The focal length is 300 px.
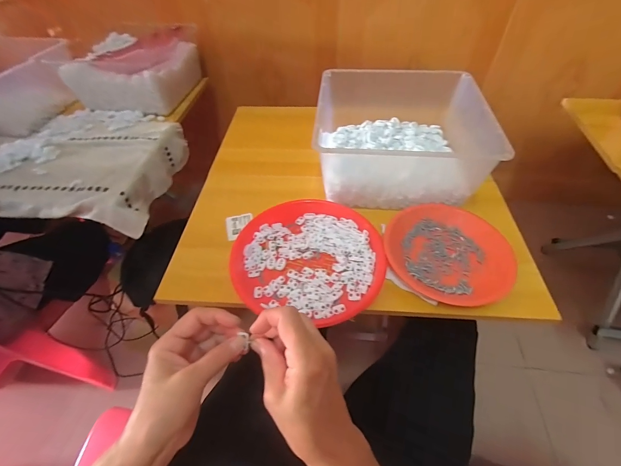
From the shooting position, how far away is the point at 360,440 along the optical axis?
26.1cm

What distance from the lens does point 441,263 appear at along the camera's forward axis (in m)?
0.485

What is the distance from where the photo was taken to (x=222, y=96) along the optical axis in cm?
101.3

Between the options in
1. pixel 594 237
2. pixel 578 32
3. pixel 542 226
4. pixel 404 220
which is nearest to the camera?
pixel 404 220

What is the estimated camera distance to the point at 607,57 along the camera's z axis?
824 mm

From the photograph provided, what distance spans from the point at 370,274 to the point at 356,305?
58 millimetres

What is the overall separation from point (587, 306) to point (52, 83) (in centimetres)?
152.1

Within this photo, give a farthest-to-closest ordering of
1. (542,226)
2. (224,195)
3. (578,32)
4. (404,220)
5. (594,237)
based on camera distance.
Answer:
(542,226)
(594,237)
(578,32)
(224,195)
(404,220)

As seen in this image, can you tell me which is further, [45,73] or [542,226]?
[542,226]

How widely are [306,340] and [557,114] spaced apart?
1.121 m

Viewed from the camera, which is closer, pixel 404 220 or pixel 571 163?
pixel 404 220

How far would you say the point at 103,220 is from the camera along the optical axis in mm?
610

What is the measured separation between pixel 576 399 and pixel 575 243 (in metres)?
0.445

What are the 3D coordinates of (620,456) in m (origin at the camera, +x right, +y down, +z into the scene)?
(0.700, 0.505, 0.684)

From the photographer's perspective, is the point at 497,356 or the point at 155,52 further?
the point at 497,356

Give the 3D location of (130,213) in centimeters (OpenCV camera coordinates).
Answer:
(-36.2, -3.9, 61.0)

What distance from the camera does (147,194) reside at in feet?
2.195

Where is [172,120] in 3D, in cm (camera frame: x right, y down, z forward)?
(-35.3, -28.8, 77.5)

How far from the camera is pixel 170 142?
74.1 centimetres

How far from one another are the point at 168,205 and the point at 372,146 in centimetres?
70.2

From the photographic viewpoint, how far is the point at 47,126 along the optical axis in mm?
741

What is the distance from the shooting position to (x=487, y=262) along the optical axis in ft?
1.574

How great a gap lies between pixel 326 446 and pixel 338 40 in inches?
36.71
